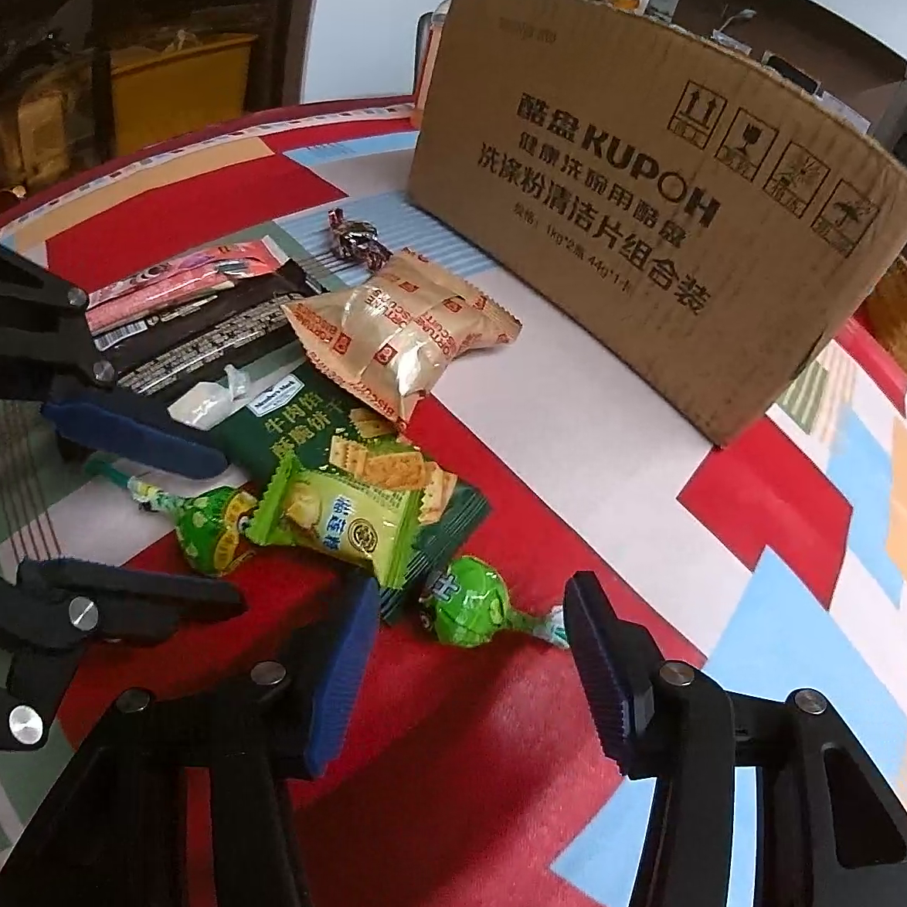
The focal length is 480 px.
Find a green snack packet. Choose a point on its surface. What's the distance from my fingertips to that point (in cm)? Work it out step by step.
Where the fingertips would meet: at (475, 585), depth ≈ 12.9 cm
Green snack packet: at (324, 509), depth ≈ 12.0 cm
Forward = object depth - fingertip depth = 12.0 - 12.9 = -0.9 cm
Right of the fingertips ≈ -3.9 cm
Down from the fingertips ≈ -2.2 cm
Total distance = sqrt(forward^2 + right^2 + down^2) = sqrt((-0.9)^2 + (-3.9)^2 + (-2.2)^2) = 4.6 cm
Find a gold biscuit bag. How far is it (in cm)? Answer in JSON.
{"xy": [385, 338], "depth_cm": 15.1}
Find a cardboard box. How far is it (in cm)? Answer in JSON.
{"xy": [672, 191], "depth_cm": 15.2}
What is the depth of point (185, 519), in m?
0.11
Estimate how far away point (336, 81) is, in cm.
77.1
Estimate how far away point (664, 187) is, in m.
0.15
